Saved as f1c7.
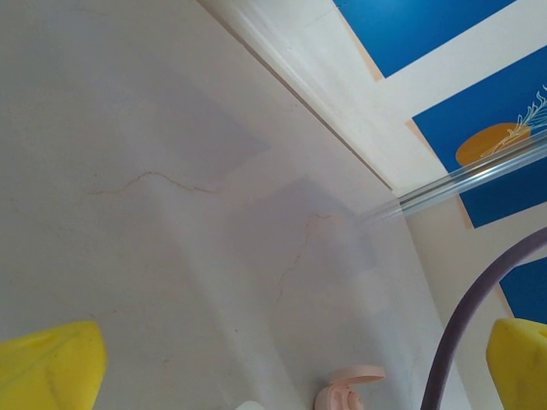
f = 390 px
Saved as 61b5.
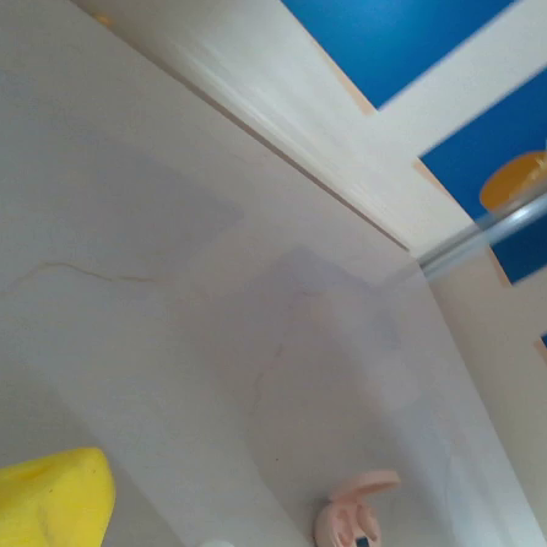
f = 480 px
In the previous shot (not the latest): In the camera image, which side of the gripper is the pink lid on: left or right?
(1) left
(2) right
2
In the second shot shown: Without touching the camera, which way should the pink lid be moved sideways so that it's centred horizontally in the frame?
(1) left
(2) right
1
